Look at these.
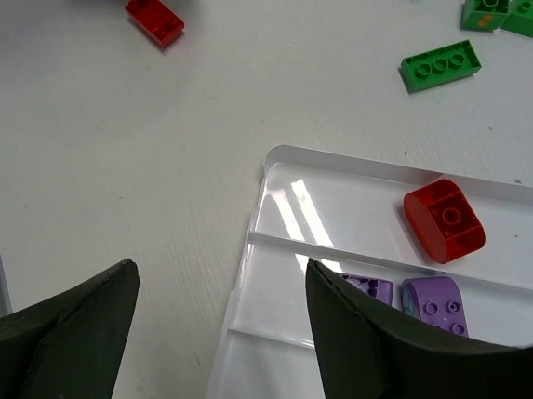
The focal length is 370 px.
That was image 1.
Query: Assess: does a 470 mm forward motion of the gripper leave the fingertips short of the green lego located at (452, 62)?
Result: no
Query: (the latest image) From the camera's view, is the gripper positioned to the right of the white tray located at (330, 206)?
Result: no
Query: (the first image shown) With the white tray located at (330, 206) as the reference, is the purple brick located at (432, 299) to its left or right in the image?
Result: right
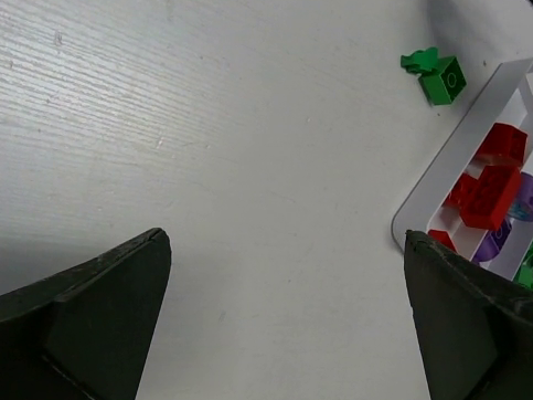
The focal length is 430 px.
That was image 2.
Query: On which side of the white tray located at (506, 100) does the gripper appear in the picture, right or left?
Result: left
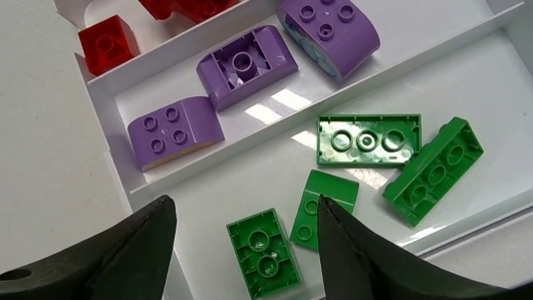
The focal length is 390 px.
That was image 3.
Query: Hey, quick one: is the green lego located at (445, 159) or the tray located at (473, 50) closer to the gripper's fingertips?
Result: green lego
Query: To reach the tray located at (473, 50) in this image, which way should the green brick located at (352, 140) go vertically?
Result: up
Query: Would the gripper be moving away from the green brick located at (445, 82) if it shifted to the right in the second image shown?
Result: no
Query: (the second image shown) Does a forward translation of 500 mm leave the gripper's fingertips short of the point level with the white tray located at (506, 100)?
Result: no
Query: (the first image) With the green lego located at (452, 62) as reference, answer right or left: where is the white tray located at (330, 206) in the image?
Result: left
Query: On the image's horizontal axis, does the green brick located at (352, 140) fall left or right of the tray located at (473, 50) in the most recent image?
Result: left
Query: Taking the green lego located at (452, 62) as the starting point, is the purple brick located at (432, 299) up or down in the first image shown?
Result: down
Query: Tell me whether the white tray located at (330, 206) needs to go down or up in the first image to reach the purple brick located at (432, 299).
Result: down
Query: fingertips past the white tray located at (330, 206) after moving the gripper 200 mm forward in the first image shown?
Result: yes
